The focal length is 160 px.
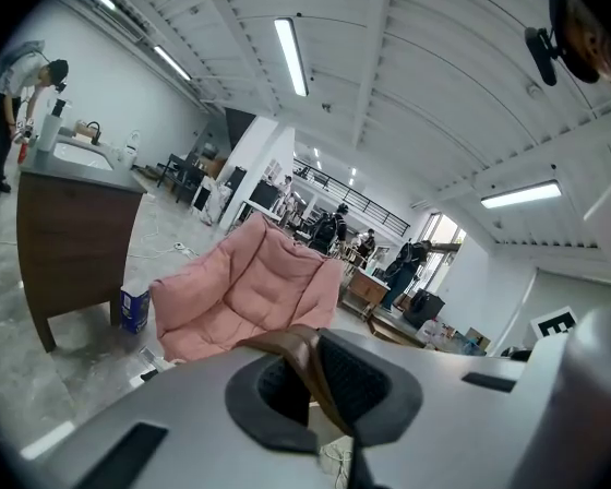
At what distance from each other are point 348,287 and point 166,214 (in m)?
3.26

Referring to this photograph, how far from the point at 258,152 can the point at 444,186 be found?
3.87m

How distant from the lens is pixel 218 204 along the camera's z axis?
2.99 meters

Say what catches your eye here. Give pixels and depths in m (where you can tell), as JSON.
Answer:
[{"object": "railed mezzanine", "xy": [371, 205], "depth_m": 4.978}, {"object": "polished stone floor", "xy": [7, 376]}, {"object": "pink armchair", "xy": [250, 294], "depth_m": 0.782}, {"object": "white ribbed ceiling", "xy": [422, 71]}]

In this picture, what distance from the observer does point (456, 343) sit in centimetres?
179.8

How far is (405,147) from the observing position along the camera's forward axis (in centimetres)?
220.5

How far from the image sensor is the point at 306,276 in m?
0.90

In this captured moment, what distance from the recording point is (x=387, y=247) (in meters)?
5.18

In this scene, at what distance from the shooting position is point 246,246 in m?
0.81

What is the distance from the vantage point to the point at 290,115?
2.98m

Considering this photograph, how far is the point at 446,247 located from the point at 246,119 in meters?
6.75

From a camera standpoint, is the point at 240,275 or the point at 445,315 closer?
the point at 240,275

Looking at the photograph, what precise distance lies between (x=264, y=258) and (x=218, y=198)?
8.816 ft

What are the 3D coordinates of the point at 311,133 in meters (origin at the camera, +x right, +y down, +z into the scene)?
(0.102, -2.221, 2.955)

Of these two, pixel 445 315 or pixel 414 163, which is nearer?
pixel 414 163

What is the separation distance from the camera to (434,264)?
13.996 feet

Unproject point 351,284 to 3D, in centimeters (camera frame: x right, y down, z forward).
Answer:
(79.8, 68.7, 271.7)

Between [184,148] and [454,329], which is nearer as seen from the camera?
[454,329]
